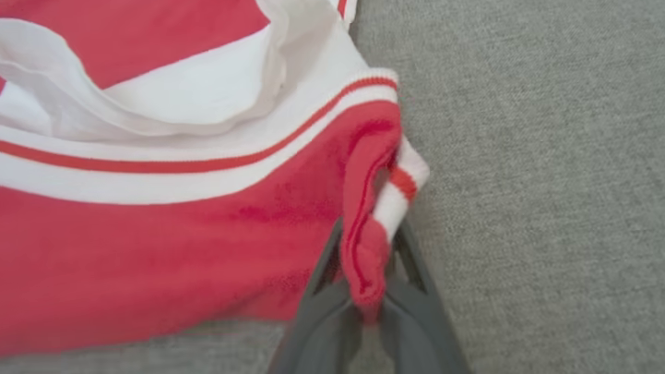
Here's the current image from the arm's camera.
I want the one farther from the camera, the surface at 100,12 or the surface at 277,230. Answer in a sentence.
Between the surface at 277,230 and the surface at 100,12, the one that lies farther from the camera is the surface at 100,12.
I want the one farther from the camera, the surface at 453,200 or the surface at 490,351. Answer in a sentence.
Between the surface at 490,351 and the surface at 453,200, the one that lies farther from the camera is the surface at 453,200.
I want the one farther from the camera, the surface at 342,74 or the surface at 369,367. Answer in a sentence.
Between the surface at 369,367 and the surface at 342,74, the one that lies farther from the camera is the surface at 342,74.
